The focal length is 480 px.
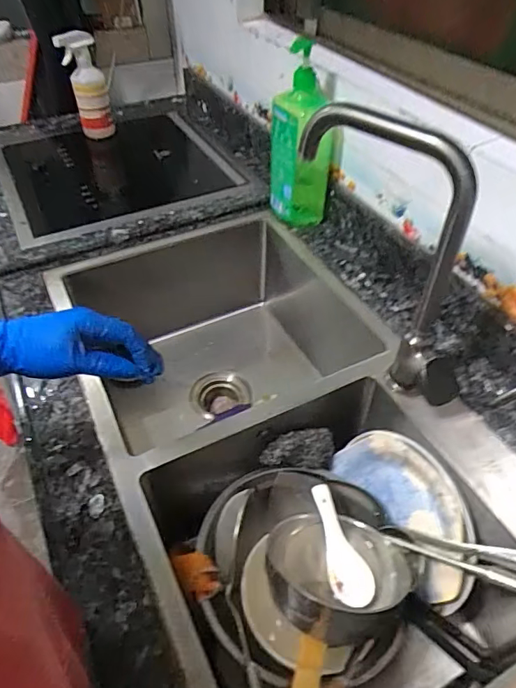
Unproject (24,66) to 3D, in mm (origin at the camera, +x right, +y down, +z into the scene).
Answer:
(-544, -645, 1123)

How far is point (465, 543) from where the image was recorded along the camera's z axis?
51.4 cm

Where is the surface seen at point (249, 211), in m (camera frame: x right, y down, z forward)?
(-0.015, -0.242, 0.884)

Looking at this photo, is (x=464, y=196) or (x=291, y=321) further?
(x=291, y=321)

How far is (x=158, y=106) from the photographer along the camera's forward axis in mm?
1179

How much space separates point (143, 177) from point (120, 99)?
1.015 ft

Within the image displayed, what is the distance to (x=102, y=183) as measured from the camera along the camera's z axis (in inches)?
44.55

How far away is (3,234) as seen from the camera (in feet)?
2.679

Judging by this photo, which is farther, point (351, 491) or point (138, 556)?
point (351, 491)

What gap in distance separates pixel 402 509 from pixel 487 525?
0.315ft

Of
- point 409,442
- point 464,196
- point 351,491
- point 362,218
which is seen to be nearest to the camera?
point 464,196

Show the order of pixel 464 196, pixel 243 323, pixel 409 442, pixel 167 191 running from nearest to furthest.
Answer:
pixel 464 196 → pixel 409 442 → pixel 243 323 → pixel 167 191

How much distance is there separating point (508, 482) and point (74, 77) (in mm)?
1051

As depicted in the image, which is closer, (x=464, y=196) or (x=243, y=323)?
(x=464, y=196)

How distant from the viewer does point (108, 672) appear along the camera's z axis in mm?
408

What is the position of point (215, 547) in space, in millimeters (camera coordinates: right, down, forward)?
(-48, 230, 545)

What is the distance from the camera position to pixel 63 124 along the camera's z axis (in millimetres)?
1102

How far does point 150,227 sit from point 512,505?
2.205ft

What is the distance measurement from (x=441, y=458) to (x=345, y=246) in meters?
0.401

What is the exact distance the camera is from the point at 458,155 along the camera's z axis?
17.15 inches

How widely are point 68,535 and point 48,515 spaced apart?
3.4cm

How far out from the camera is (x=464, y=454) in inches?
22.14

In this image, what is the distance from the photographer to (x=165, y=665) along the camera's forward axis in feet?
1.352
